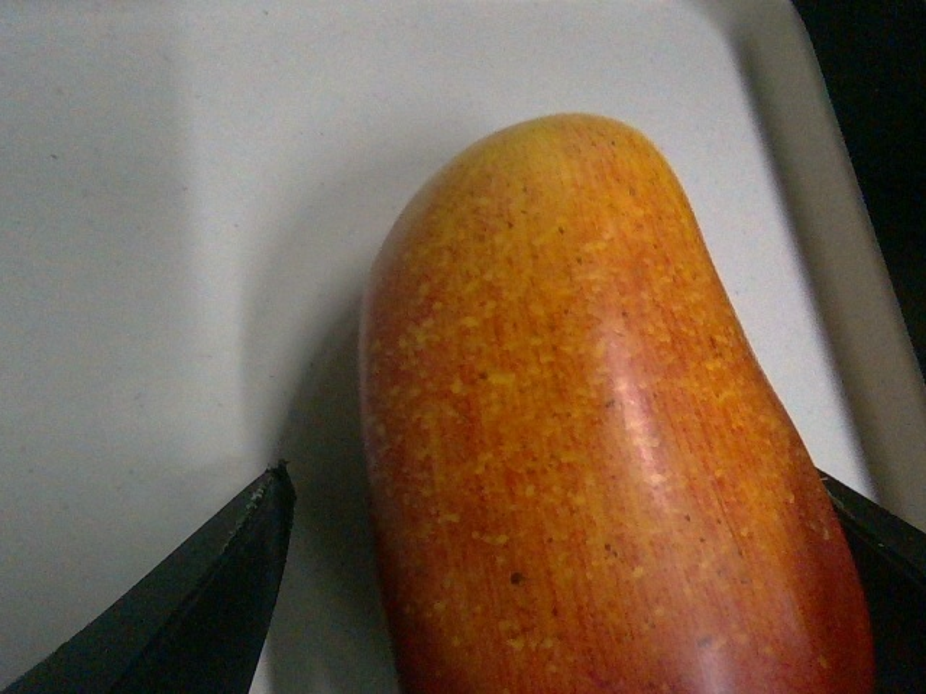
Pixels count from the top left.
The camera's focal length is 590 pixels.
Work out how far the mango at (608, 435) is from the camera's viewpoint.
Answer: 6.1 centimeters
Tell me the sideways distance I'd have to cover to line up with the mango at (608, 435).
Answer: 0.5 centimeters to the right
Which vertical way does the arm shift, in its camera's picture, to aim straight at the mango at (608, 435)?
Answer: up
